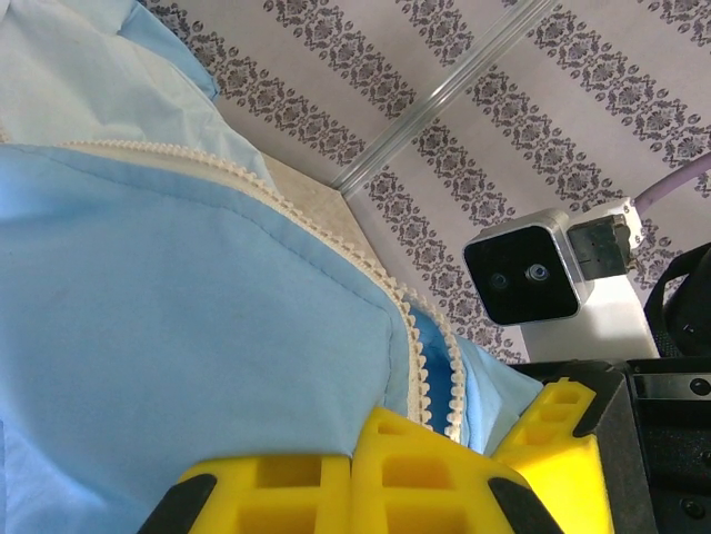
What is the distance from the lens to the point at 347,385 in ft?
0.248

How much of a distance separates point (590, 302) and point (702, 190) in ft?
1.898

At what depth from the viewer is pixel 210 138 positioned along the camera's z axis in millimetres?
444

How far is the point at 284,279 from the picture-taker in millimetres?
81

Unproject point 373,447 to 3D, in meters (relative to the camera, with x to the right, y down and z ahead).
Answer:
(0.004, 0.030, 0.073)

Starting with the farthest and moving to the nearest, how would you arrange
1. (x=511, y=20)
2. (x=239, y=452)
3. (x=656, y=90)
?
(x=511, y=20)
(x=656, y=90)
(x=239, y=452)

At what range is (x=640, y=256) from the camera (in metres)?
0.626

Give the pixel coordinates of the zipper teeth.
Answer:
(333, 239)

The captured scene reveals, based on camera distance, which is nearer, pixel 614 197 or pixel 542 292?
pixel 542 292

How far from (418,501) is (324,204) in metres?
0.745

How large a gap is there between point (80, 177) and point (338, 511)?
77 mm

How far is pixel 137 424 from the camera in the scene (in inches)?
2.81

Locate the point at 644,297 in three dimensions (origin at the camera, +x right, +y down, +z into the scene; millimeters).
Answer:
(423, 38, 616)

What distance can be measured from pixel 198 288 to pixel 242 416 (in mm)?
24

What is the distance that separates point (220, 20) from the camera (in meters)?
0.557

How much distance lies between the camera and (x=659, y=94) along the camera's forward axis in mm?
635

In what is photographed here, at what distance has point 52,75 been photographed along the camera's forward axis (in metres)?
0.352

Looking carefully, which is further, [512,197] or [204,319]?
[512,197]
